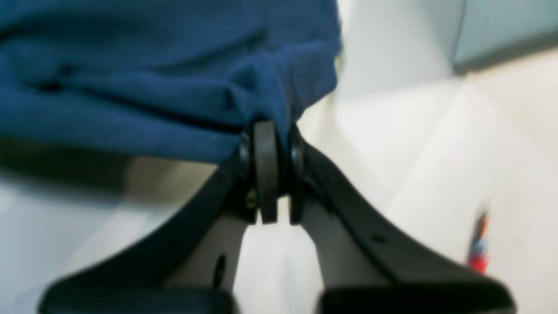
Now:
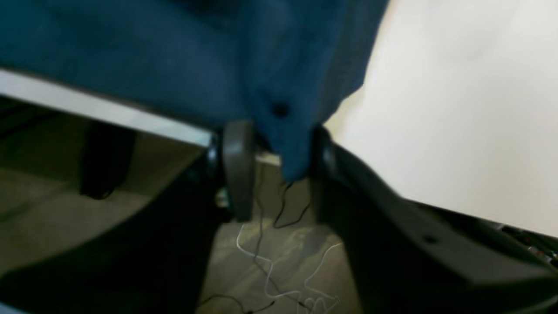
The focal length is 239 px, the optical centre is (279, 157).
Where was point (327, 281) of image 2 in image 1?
out of view
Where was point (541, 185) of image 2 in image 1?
out of view
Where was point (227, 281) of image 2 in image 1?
out of view
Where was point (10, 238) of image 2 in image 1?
out of view
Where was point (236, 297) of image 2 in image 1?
out of view
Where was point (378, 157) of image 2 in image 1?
out of view
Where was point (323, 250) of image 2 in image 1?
out of view
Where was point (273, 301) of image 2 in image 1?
out of view
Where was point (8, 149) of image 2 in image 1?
out of view
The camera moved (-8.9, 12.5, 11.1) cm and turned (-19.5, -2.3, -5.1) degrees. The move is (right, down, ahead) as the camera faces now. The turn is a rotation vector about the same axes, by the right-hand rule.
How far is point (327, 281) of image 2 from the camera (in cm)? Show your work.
In image 1: out of view, so can't triangulate
Depth: about 128.8 cm
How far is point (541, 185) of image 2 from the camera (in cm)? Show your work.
In image 1: out of view, so can't triangulate
Depth: about 20.9 cm
